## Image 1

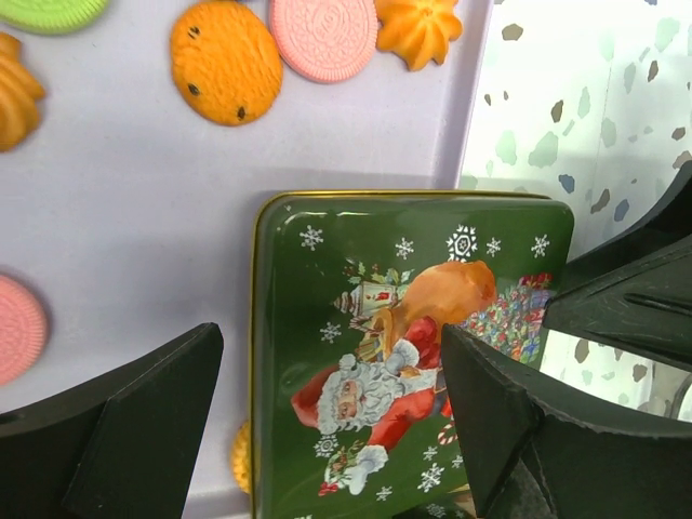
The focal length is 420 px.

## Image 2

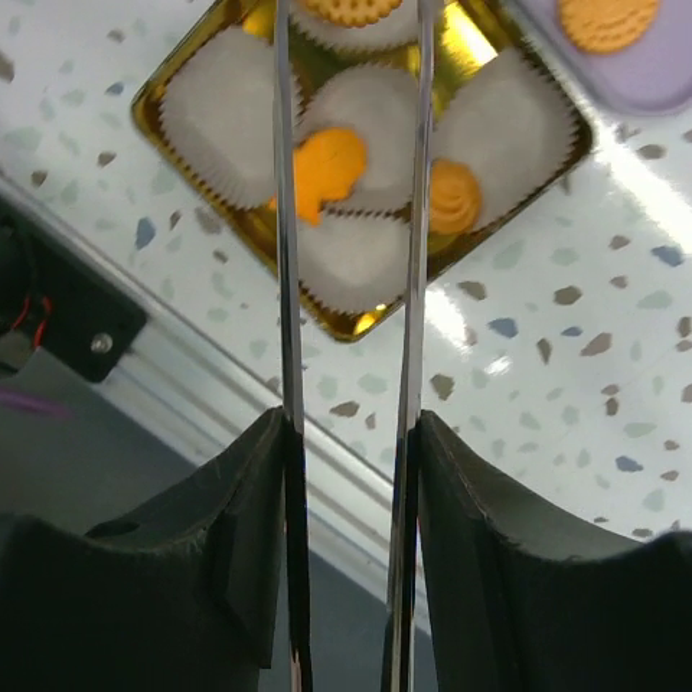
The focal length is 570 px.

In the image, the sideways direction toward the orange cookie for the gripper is right.
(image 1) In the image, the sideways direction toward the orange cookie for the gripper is left.
